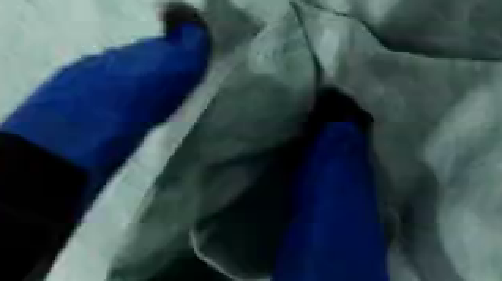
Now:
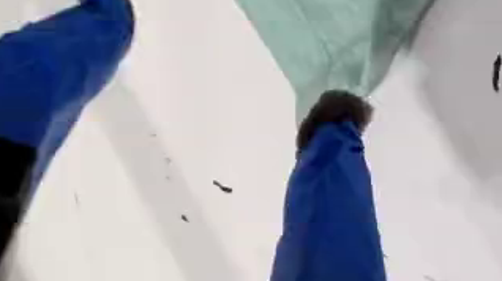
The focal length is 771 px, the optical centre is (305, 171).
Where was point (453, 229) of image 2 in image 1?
out of view
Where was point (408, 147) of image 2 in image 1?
out of view
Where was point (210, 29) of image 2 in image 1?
out of view
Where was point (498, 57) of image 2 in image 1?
out of view
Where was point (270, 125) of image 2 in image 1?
out of view
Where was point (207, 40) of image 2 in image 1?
out of view
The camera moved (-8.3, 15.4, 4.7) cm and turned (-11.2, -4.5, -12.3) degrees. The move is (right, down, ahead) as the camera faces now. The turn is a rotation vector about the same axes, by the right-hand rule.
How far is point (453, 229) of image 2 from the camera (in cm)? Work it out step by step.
Match in image 1: out of view, so can't triangulate
Depth ≈ 24.2 cm
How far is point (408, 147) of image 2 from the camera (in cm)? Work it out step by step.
Match in image 1: out of view, so can't triangulate
Depth ≈ 24.5 cm
